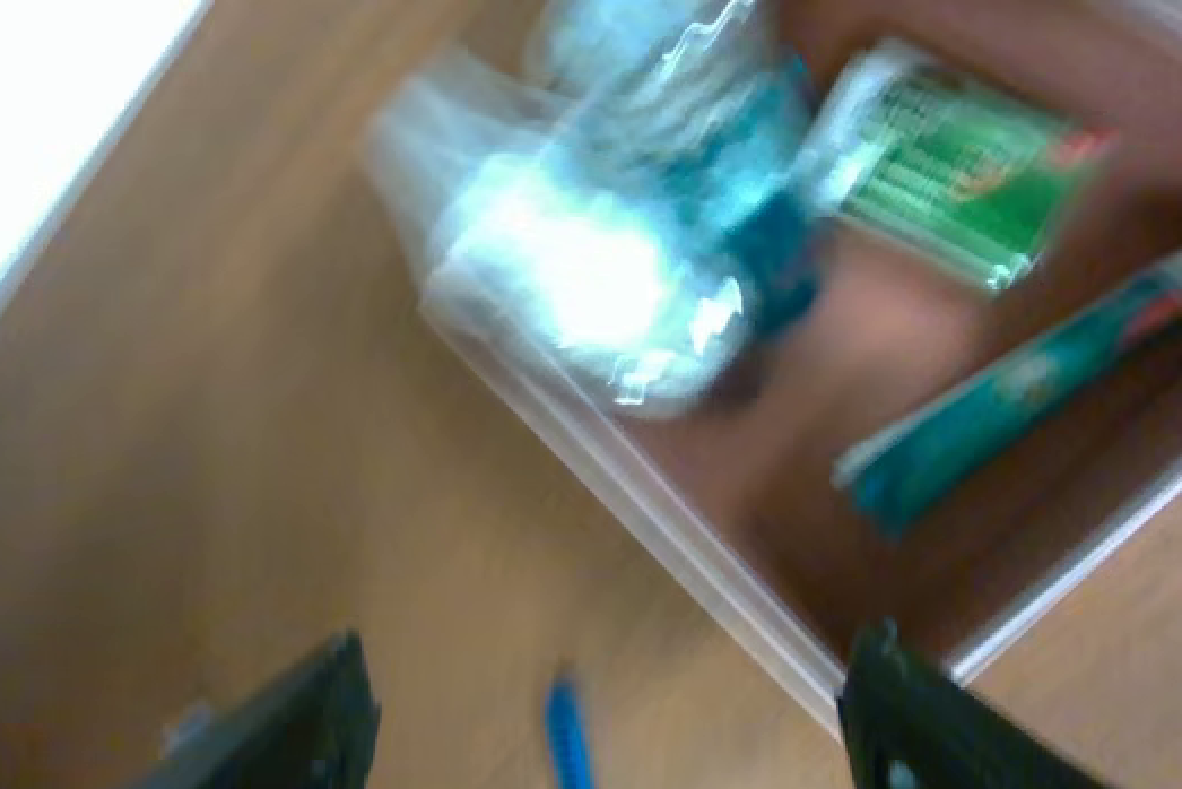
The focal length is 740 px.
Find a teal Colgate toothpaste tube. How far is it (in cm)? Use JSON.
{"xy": [900, 471], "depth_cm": 26.9}
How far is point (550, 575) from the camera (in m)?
0.319
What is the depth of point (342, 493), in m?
0.354
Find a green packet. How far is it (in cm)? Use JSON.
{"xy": [957, 168], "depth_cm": 25.1}
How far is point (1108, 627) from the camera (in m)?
0.255
